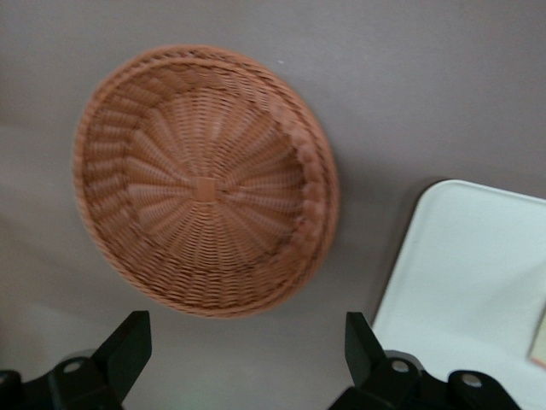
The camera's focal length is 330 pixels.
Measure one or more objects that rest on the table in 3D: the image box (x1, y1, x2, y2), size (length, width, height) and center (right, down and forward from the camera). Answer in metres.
1. brown wicker basket: [74, 45, 339, 318], [0.279, 0.279, 0.060], [-0.075, -0.016, 0.370] m

